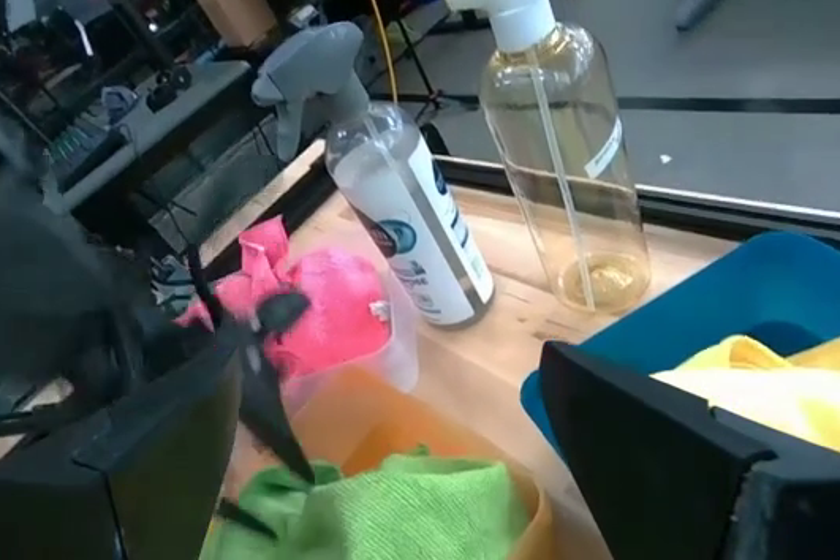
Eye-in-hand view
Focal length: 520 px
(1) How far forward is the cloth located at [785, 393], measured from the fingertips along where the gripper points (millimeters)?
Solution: 99 millimeters
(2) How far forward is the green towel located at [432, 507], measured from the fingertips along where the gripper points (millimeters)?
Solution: 99 millimeters
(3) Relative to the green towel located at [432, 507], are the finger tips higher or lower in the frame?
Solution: Higher
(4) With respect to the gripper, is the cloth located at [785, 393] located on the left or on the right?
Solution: Right
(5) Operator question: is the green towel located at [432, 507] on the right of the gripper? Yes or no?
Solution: Yes
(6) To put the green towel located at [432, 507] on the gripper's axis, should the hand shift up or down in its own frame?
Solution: Down
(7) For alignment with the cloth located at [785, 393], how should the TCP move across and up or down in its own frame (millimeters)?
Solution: Right: 182 millimeters; down: 71 millimeters
